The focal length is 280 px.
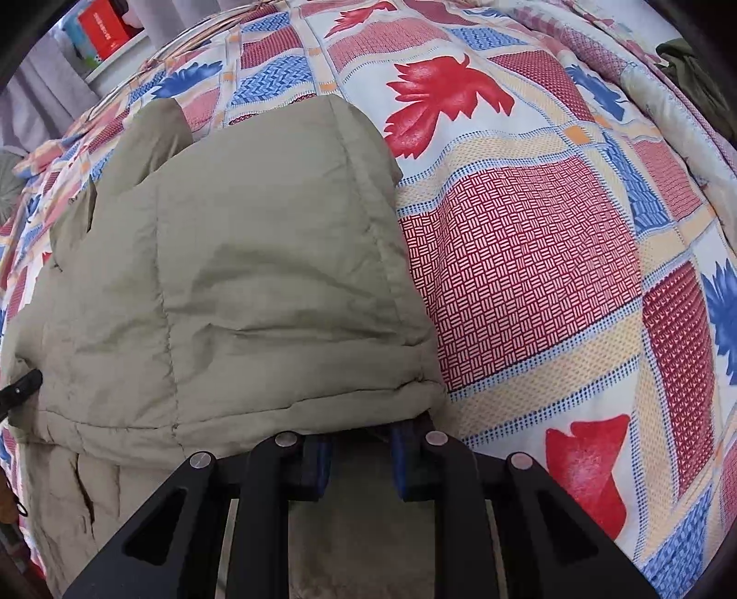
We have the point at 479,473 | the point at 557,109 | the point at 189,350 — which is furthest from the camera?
the point at 557,109

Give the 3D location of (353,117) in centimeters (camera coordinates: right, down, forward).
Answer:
(-0.4, -9.9, 11.7)

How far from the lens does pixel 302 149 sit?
4.26 inches

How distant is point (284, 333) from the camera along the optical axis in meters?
0.09

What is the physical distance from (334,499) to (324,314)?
83 mm

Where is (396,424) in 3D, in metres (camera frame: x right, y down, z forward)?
(0.012, 0.036, 0.088)

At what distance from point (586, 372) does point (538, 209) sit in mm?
83

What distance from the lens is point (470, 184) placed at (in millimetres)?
130

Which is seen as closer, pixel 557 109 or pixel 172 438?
pixel 172 438

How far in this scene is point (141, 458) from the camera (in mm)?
80

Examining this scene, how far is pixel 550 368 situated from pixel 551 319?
0.02 m

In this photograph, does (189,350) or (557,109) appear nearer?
(189,350)

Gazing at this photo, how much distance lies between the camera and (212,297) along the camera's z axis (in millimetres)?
95

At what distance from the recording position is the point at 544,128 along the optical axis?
13.2 cm

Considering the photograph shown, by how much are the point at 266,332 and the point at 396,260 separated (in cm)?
5.2

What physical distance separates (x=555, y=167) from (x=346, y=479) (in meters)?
0.20

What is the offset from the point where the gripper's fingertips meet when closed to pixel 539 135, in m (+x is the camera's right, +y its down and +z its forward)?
(0.116, -0.155, 0.002)

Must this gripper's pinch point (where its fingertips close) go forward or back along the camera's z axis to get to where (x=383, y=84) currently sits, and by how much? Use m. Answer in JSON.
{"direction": "forward", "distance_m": 0.054}

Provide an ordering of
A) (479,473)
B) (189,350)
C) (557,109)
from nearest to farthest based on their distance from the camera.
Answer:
(479,473), (189,350), (557,109)

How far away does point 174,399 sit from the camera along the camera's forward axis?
8.4 cm

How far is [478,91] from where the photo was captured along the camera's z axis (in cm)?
15.0

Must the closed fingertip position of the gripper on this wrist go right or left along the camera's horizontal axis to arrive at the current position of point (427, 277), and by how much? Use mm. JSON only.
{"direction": "right", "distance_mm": 31}

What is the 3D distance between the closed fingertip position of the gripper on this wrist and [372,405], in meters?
0.04

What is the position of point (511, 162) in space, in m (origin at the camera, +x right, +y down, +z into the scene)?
(0.086, -0.088, 0.129)

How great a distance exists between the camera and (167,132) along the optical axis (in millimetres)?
154

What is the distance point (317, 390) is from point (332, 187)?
0.255 ft

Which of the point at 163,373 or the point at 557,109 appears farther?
the point at 557,109
